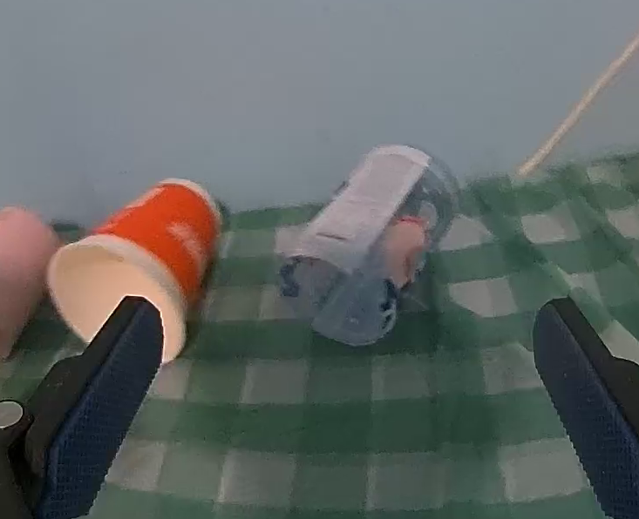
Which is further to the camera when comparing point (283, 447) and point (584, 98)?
point (584, 98)

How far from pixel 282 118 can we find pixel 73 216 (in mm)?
221

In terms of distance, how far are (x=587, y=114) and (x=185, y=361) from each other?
1.043 ft

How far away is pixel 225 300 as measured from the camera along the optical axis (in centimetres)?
34.4

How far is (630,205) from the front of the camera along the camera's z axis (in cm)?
31.4

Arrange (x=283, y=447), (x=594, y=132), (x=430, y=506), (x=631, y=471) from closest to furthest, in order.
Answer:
(x=631, y=471), (x=430, y=506), (x=283, y=447), (x=594, y=132)

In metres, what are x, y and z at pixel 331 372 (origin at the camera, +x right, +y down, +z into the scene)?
(0.006, 0.061, 0.286)

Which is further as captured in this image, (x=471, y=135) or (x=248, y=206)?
(x=248, y=206)

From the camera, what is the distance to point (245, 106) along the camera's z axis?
1.197 ft

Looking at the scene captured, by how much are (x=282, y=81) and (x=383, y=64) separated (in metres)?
0.070

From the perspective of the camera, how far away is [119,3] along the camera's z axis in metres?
0.320

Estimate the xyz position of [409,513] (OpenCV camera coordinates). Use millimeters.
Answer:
(37, 113, 215)

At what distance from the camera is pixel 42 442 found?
0.071 meters

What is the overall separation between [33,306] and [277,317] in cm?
18.0

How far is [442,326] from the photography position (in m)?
0.291

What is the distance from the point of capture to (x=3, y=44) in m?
0.344

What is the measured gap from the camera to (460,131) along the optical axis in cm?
36.2

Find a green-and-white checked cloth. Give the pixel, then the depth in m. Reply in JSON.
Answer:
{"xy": [371, 471], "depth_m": 0.236}
